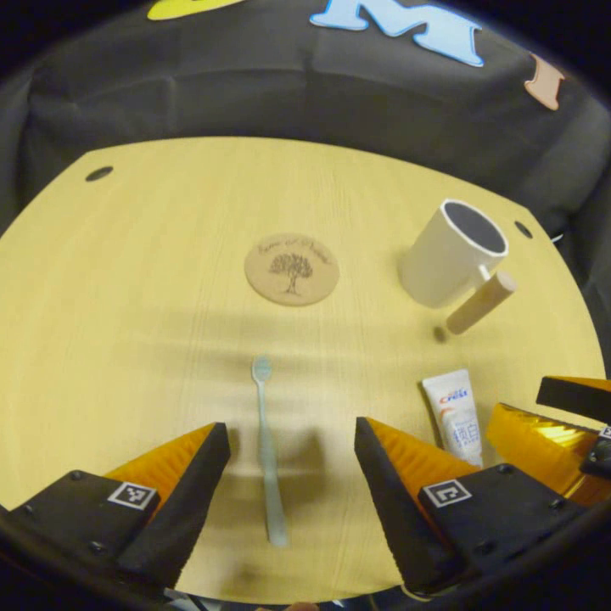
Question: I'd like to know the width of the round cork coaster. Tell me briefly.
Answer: 9.5 cm wide.

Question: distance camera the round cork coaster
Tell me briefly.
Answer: Approximately 27.1 cm.

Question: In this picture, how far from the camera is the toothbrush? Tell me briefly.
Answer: 21.4 cm from the camera.

